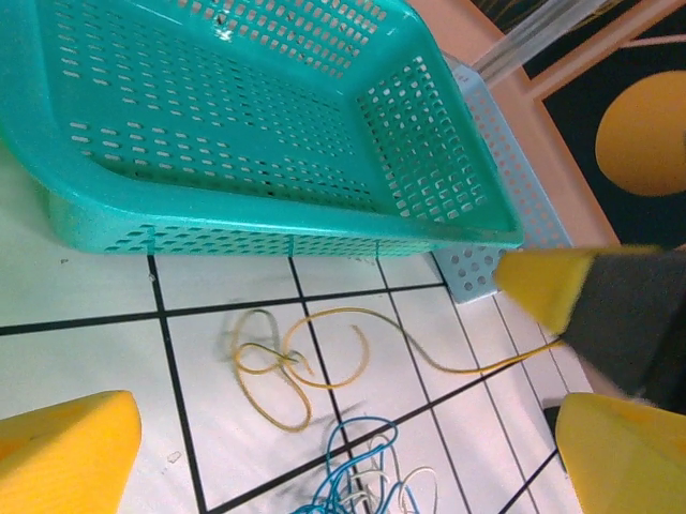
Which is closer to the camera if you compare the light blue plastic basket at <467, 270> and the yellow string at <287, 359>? The nearer one is the yellow string.
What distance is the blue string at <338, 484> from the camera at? It's roughly 23.3 centimeters from the lens.
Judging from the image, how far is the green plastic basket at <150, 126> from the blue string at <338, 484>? roughly 24.1 centimeters
